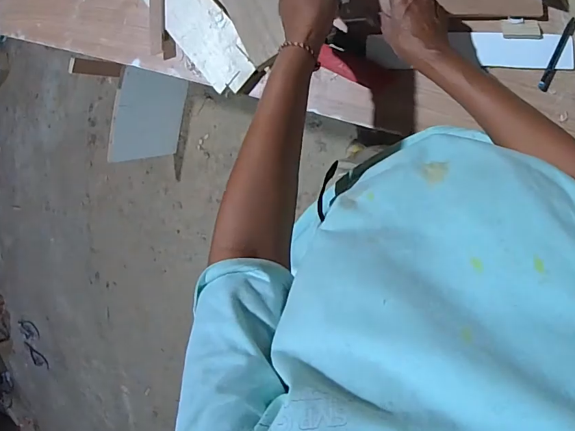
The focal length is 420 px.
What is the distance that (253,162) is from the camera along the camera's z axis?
353 mm

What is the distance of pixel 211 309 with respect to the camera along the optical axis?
299mm

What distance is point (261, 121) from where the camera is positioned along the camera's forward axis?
1.182 feet

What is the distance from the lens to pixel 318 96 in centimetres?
53.0

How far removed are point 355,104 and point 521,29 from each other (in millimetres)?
229

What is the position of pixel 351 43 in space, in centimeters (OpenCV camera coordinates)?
(7.2, -21.4, 49.2)

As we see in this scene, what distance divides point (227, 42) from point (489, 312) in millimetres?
485

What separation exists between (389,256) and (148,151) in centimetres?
118.2

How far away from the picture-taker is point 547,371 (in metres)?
0.161

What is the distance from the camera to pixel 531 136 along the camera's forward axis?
12.88 inches

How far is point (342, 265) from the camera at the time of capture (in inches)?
10.60

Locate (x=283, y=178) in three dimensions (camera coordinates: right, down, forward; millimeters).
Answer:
(-4, -32, 366)

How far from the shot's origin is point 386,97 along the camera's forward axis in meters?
0.494

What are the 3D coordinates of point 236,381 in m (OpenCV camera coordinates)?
(-0.036, 0.099, 0.241)

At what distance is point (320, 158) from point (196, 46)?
76.9 centimetres

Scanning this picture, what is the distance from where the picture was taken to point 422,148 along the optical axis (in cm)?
32.4
